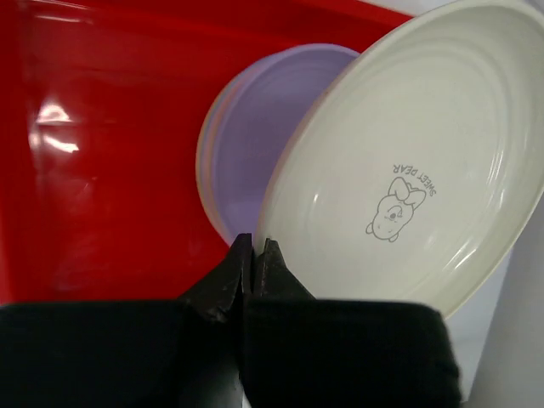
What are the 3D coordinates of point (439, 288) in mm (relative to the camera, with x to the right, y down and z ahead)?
(110, 54, 219)

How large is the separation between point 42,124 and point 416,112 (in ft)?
0.82

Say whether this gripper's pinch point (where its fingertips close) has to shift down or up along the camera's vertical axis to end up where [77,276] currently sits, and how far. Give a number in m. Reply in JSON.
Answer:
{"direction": "down", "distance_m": 0.041}

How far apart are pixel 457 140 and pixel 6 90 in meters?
0.28

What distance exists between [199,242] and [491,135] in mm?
246

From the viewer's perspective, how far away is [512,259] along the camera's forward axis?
0.65 meters

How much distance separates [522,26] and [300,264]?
141 millimetres

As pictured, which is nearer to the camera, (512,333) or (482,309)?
(482,309)

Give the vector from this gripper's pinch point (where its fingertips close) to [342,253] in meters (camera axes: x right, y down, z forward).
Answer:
(0.044, 0.008, 0.029)

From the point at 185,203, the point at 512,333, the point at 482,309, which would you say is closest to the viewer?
the point at 185,203

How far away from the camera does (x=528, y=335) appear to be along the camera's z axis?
630 mm

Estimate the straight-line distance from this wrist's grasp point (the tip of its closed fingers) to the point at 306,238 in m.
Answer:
0.03

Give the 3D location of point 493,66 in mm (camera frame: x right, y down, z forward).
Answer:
(106, -67, 158)

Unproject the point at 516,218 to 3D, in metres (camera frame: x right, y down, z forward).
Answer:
(0.155, 0.007, 0.209)

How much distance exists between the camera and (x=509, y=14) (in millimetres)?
133

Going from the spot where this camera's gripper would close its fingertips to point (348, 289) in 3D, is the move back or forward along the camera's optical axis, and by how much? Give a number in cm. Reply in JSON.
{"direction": "forward", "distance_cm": 4.1}

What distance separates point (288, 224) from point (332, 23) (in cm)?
21.3

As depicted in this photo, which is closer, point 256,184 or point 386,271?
point 386,271

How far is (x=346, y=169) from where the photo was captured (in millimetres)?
155

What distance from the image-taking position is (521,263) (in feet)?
2.11

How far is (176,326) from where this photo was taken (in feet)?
0.12

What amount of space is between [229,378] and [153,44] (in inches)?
10.64

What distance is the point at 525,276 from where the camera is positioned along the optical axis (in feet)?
2.09

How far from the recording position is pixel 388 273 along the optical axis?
0.20m

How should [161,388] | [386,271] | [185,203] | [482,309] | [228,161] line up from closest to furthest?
[161,388] < [386,271] < [228,161] < [185,203] < [482,309]

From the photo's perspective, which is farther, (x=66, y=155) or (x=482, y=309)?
(x=482, y=309)

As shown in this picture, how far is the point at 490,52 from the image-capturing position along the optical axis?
15.0 centimetres
